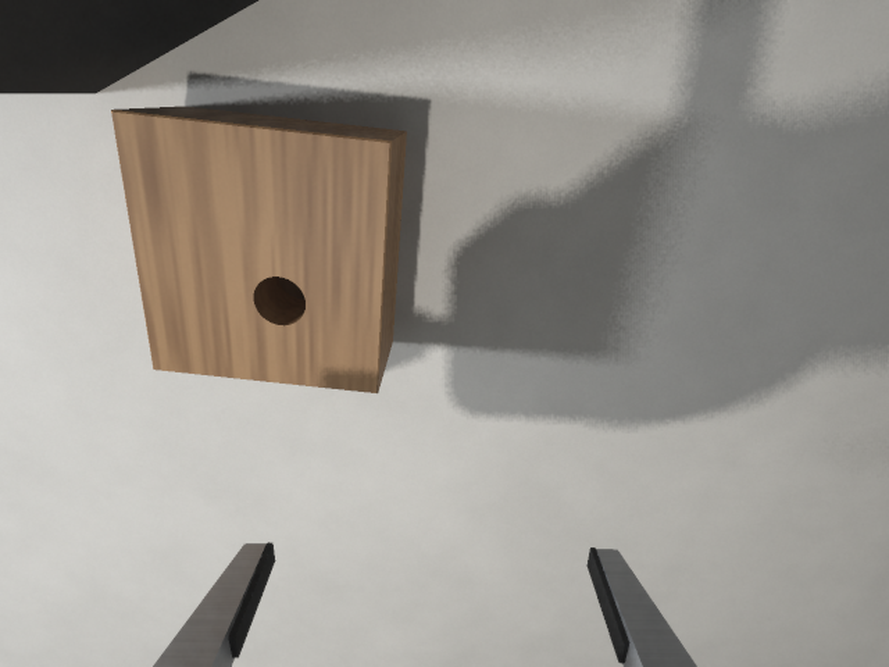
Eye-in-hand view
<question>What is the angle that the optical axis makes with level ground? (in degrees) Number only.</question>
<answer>65</answer>
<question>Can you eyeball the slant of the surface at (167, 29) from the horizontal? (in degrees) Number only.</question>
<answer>90</answer>
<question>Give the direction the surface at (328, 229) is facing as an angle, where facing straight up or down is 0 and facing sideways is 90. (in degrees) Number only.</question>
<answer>0</answer>
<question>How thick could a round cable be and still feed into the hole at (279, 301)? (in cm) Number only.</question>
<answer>1.5</answer>
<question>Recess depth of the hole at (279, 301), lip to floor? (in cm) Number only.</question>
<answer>2.2</answer>
